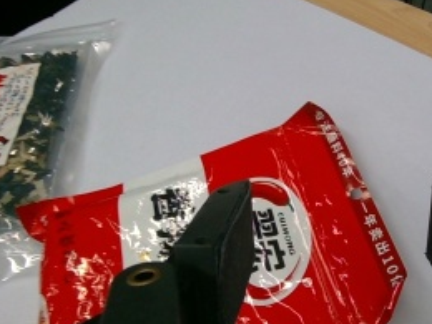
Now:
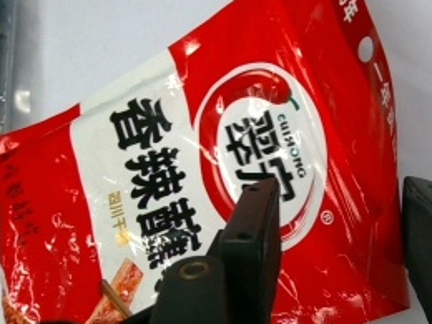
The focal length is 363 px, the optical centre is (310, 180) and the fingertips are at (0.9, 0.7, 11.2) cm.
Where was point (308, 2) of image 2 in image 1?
[305, 145]
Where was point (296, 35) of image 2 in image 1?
[296, 164]
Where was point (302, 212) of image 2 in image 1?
[289, 277]
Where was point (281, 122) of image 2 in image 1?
[280, 217]
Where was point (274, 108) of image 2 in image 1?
[276, 208]
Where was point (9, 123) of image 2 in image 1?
[54, 192]
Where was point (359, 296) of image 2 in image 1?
out of view
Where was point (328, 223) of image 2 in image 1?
[308, 286]
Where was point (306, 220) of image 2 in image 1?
[291, 283]
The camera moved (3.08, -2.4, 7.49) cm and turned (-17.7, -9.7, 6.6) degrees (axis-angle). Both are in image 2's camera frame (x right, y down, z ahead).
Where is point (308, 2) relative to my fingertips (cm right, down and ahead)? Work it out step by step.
Match in image 1: (305, 145)
Lens distortion: small
Without the rotation = (305, 145) rotated by (17.7, 9.7, -6.6) degrees = (358, 20)
Disparity in x = 358 − 308 = 50 px
Pixels from centre = 358 − 310 = 48 px
Depth = (focal length × move right − pixels from centre × move ahead) / disparity = (363 × 3.08 − 48 × 7.49) / 50 = (1118.04 − 359.52) / 50 = 758.52 / 50 = 15.2 cm
Right of the camera = (x − centre x) × depth / focal length = (308 − 310) × 15.2 / 363 = -0.1 cm
Down from the camera = (y − centre y) × depth / focal length = (2 − 180) × 15.2 / 363 = -7.5 cm
Offset = (right, down, depth) − fingertips = (-0.1, -7.5, 15.2) − (0.9, 0.7, 11.2) = (-1.0, -8.2, 4.0) cm
Between the fingers? no
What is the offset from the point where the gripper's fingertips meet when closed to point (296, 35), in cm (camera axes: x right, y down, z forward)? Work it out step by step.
Match in image 1: (296, 164)
Lens distortion: small
Without the rotation = (296, 164) rotated by (17.7, 9.7, -6.6) degrees = (350, 44)
Disparity in x = 350 − 296 = 54 px
Pixels from centre = 350 − 310 = 40 px
Depth = (focal length × move right − pixels from centre × move ahead) / disparity = (363 × 3.08 − 40 × 7.49) / 54 = (1118.04 − 299.6) / 54 = 818.44 / 54 = 15.2 cm
Right of the camera = (x − centre x) × depth / focal length = (296 − 310) × 15.2 / 363 = -0.6 cm
Down from the camera = (y − centre y) × depth / focal length = (35 − 180) × 15.2 / 363 = -6.1 cm
Offset = (right, down, depth) − fingertips = (-0.6, -6.1, 15.2) − (0.9, 0.7, 11.2) = (-1.5, -6.8, 4.0) cm
Between the fingers? no
